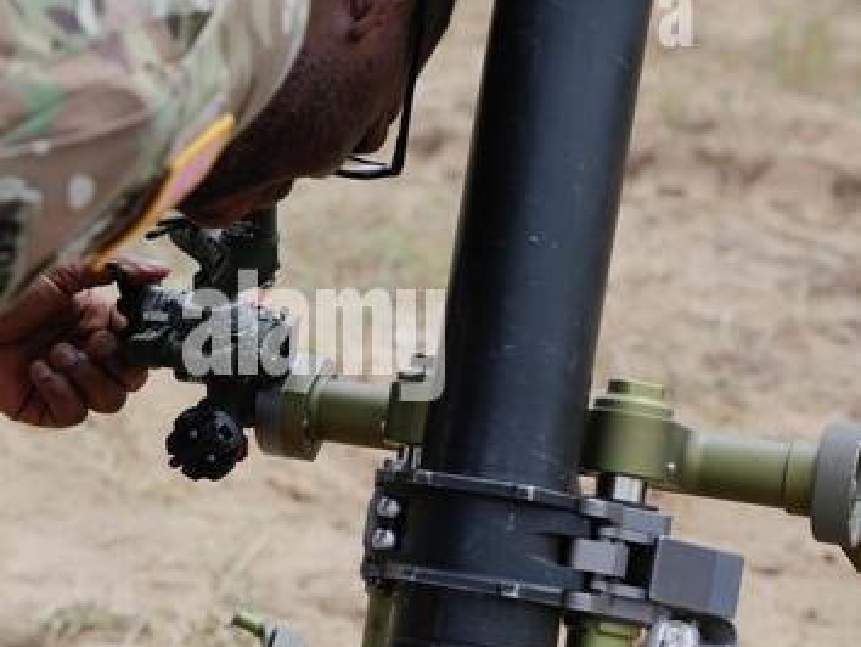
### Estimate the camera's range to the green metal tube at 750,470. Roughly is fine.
~7 feet

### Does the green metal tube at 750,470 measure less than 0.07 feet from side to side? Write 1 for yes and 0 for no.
0

